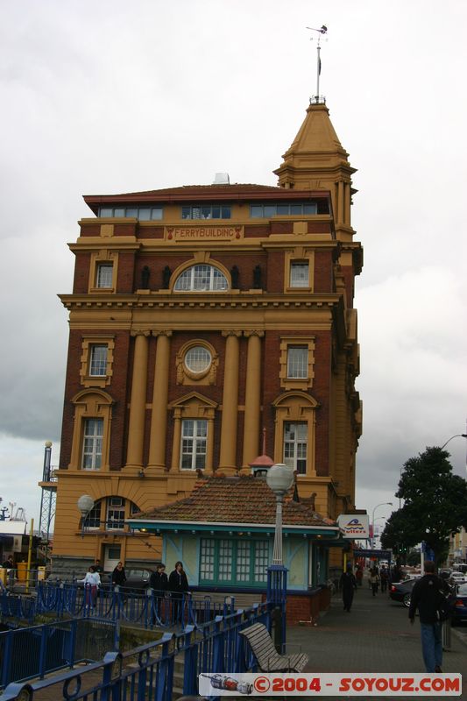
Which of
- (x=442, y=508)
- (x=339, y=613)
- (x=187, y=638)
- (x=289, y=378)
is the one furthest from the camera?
(x=442, y=508)

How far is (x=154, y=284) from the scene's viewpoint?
164 ft

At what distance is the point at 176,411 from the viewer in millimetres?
48000

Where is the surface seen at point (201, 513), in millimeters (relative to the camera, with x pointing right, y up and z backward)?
(-1006, -5211, -28906)

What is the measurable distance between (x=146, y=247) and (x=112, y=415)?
9472 mm

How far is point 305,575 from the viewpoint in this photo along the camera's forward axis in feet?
94.6

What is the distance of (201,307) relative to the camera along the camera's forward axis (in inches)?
1914

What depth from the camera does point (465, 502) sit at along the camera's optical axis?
229ft

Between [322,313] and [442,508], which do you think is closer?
[322,313]

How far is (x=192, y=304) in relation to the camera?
48.6 metres

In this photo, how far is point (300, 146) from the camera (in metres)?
66.6

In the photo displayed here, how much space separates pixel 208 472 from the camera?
1827 inches

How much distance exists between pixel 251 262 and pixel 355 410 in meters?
32.0

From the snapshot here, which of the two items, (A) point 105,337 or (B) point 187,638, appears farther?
(A) point 105,337

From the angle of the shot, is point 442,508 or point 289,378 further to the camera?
point 442,508

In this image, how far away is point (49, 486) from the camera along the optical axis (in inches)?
2232

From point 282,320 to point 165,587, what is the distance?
83.4ft

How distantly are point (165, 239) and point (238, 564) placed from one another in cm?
2581

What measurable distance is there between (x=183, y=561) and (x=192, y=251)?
2415 centimetres

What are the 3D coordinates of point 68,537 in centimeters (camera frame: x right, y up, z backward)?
(-863, -980, -4747)

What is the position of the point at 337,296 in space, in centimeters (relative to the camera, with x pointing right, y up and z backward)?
(540, 279, -4694)

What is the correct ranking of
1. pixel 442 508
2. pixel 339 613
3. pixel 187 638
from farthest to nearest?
pixel 442 508 → pixel 339 613 → pixel 187 638

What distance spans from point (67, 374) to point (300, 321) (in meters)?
13.0
